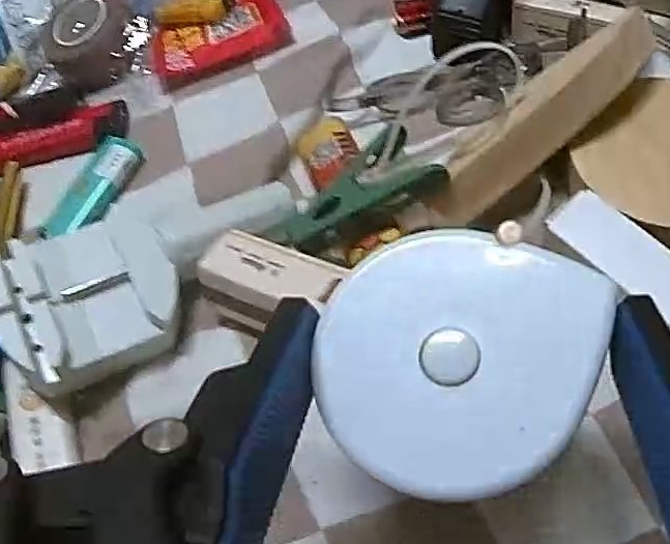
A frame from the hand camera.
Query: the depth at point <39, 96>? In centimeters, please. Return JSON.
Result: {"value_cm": 26.4}
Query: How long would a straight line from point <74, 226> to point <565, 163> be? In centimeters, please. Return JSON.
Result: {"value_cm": 18.0}
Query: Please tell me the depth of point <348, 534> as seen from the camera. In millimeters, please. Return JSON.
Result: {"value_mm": 159}
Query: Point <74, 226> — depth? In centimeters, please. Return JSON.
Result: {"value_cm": 23.1}
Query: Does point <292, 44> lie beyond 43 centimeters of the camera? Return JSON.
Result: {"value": false}
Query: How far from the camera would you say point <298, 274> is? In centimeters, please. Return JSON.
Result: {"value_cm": 17.9}
